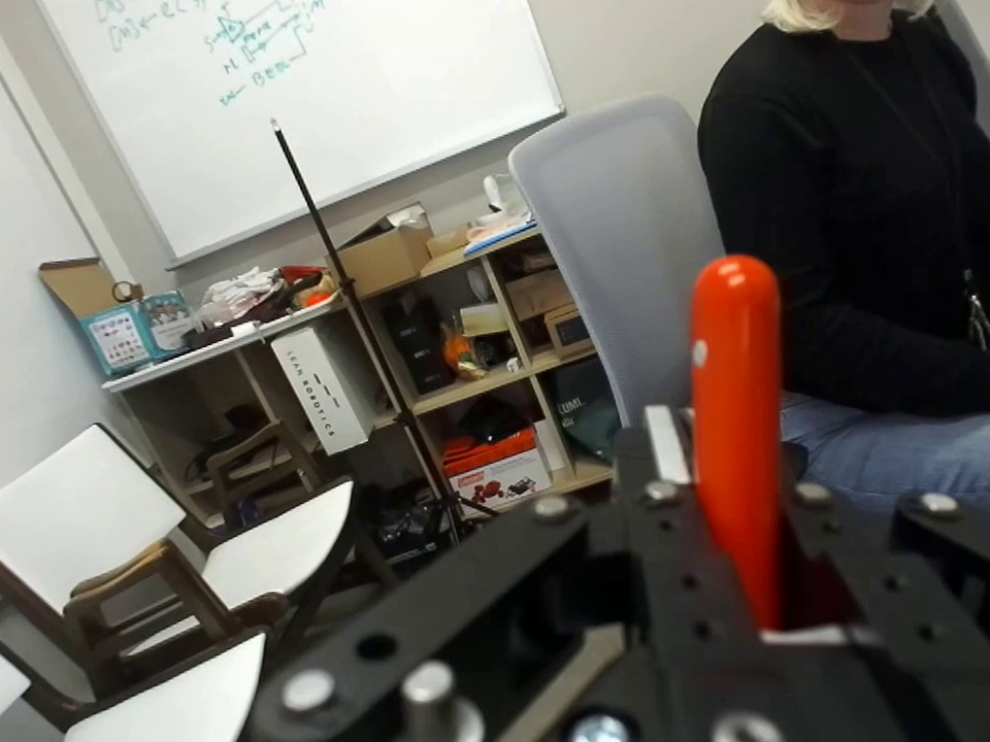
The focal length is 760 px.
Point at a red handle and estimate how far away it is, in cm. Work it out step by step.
Position in the image: (733, 317)
Edge pixels: (695, 442), (780, 442)
Apparent span = 780 − 695 = 85 px
Physical span ≈ 1.3 cm
Depth = focal length × physical span ÷ apparent span = 760 × 1.3 ÷ 85 = 11.6 cm
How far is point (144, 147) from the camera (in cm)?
229.2
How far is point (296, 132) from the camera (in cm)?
223.0
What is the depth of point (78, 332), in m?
2.161
